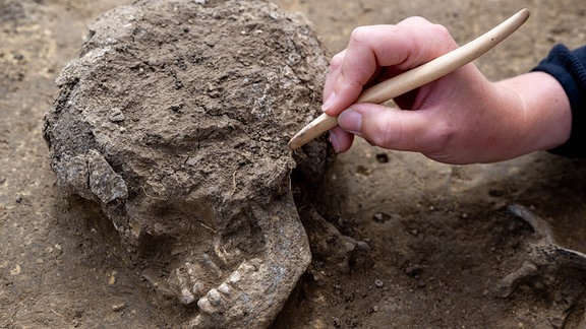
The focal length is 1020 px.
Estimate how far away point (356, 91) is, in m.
0.706
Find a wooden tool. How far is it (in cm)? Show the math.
Location: (417, 75)
Edges: (289, 142), (527, 16)
Size in pixels = sqrt((527 - 289)^2 + (142 - 16)^2) = 269 px
Physical size: about 18.0 cm
Distance = focal length * physical size / size in pixels = 1020 * 18.0 / 269 = 68.3 cm
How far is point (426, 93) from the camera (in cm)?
71.5
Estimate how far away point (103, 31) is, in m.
0.752
